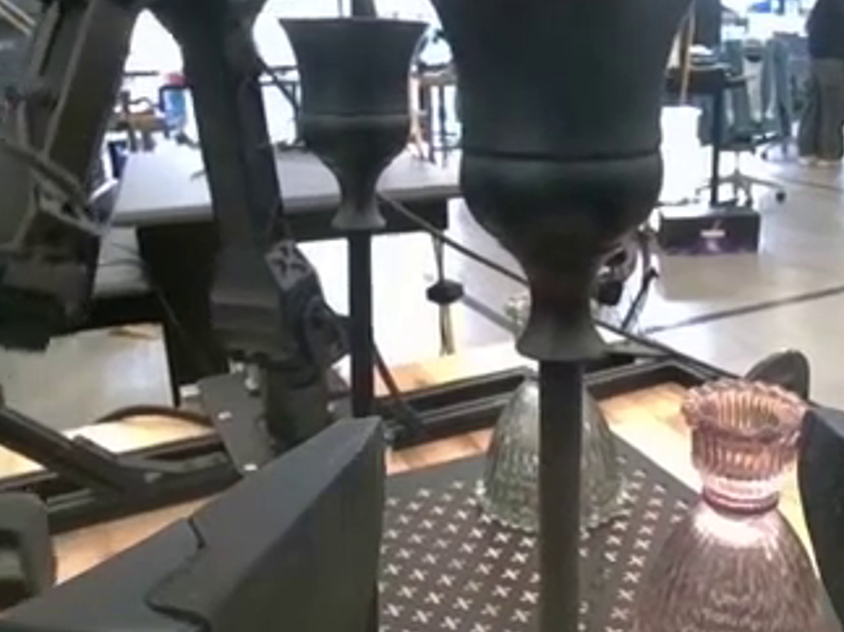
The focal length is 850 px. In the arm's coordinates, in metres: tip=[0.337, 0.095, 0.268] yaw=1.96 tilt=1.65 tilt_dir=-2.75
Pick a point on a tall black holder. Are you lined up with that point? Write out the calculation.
Tall black holder: pixel (560, 113)
Spot straight below the gripper: (597, 448)
Error right in the picture ≈ -0.004 m
Error up in the picture ≈ -0.008 m, ignoring height (the point only appears above the landing spot because of the viewpoint)
Picture right, in the arm's axes = (cos(yaw), sin(yaw)) = (cos(1.96), sin(1.96)) = (-0.379, 0.925)
Picture up, in the arm's axes = (-sin(yaw), cos(yaw)) = (-0.925, -0.379)
Move = error right × picture right + error up × picture up = -0.004 × (-0.379, 0.925) + (-0.008) × (-0.925, -0.379) = (0.009, -0.001) m
New position = tip + move = (0.337, 0.095) + (0.009, -0.001) = (0.346, 0.094) m
Length of the move = √(0.009² + (-0.001)²) = 0.009 m
Lined up (within 0.02 m)? 0.009 < 0.02, so yes
